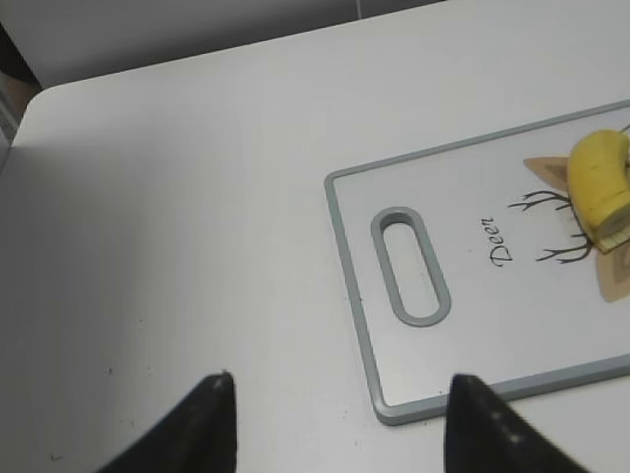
What forward advance puts the fingertips level with the banana in metres?
0.268 m.
What's the left-right separation from the fingertips to the banana in metres?
Right: 0.177 m.
Please say if the board at pixel (475, 275) is on the left or right of the tool.
Right.
find the forward offset of the board at pixel (475, 275) from the fingertips along the gripper's pointing direction
Measure in metres.
0.265 m.
